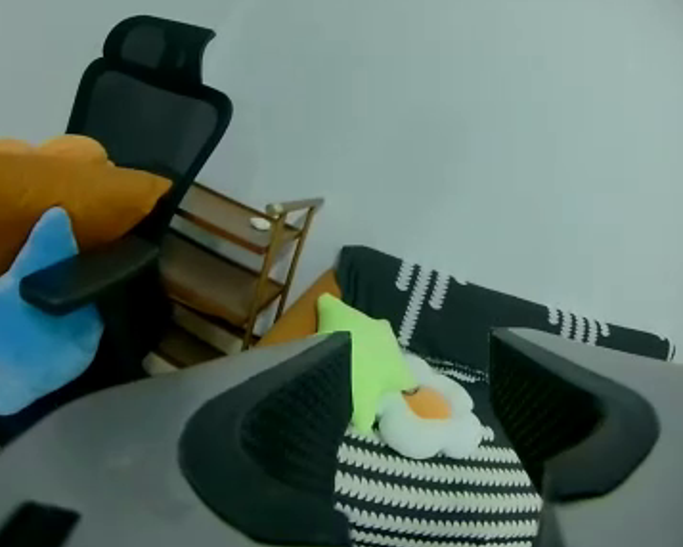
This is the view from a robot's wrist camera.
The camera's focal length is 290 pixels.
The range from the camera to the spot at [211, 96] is 59 centimeters.
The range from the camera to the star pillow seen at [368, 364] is 66 centimeters.
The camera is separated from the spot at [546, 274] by 91 centimeters.
